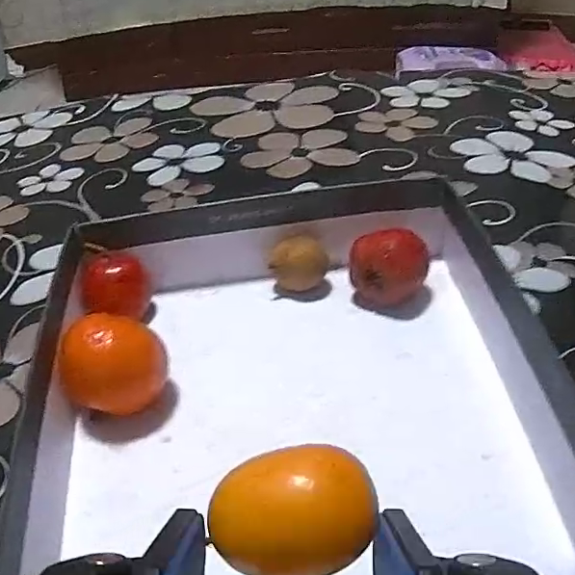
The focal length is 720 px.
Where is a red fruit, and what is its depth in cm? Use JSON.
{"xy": [117, 282], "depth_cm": 30.4}
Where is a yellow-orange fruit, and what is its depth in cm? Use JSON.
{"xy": [293, 512], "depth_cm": 14.3}
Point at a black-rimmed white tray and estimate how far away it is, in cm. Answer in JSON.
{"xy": [523, 371], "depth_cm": 25.0}
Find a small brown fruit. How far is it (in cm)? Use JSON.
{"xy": [298, 261], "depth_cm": 31.2}
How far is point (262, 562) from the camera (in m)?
0.146
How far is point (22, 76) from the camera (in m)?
2.048
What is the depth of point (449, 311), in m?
0.308
